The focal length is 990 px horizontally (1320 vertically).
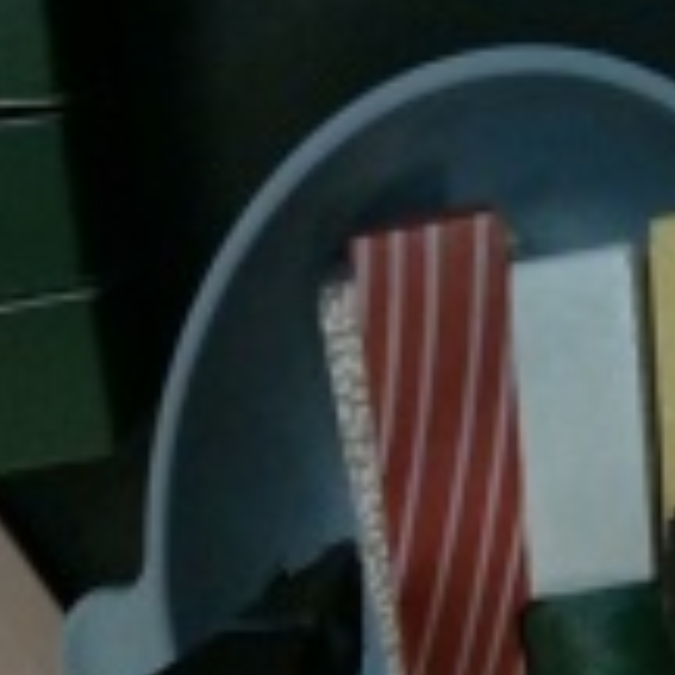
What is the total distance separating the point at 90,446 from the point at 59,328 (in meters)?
0.017

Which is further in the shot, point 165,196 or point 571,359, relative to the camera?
point 165,196

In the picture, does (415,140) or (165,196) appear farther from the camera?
(165,196)

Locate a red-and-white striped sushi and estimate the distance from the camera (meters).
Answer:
(428, 490), 0.172 meters

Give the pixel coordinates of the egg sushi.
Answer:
(646, 515)

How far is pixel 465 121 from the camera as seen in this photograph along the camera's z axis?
0.167 meters

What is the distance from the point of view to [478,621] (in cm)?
17.4

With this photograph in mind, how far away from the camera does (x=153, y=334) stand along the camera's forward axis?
0.692ft

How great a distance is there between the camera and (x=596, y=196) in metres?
0.187

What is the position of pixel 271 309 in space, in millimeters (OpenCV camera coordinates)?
(-11, -4, 181)

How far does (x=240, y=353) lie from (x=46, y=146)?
0.042 m

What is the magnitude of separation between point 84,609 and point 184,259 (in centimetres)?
6.2

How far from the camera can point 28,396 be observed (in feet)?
0.603

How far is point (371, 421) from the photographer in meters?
0.172

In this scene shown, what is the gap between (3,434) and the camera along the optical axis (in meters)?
0.185

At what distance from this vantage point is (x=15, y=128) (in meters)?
0.177

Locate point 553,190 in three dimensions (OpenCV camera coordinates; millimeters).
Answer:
(41, -21, 188)

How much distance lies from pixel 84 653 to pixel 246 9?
9.9 cm
